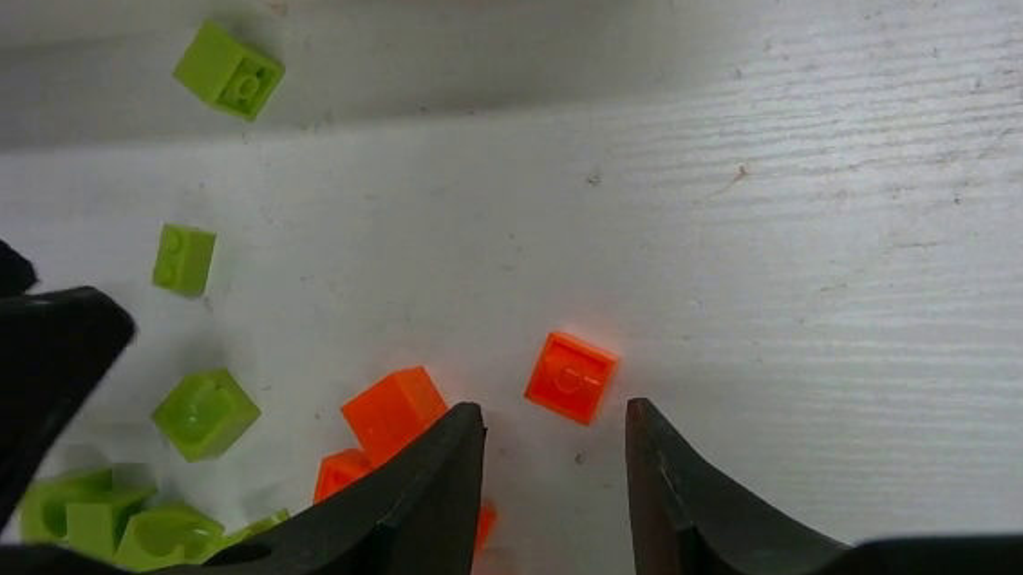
To grasp the orange lego @ column 572, row 373, the gripper must open about 0.016 metres.
The distance between the lens and the orange lego @ column 572, row 373 is 0.155 metres.
